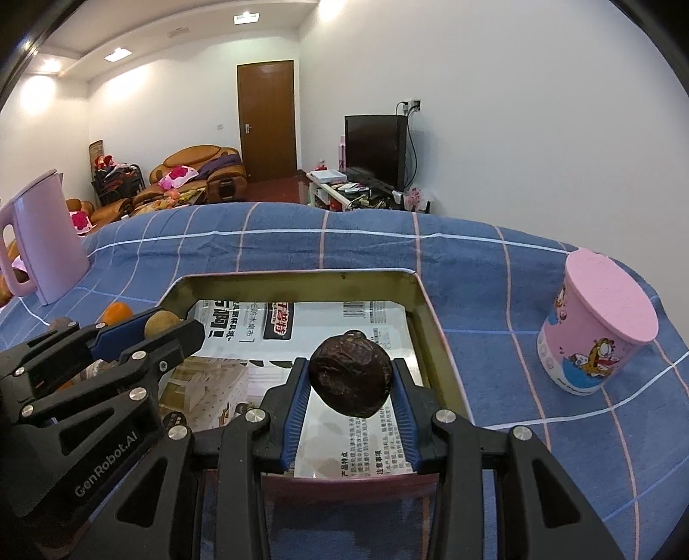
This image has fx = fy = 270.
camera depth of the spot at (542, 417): 14 cm
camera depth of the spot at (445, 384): 13 cm
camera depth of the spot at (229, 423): 7 cm
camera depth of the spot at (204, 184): 253 cm
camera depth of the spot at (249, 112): 310 cm
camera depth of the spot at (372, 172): 159 cm
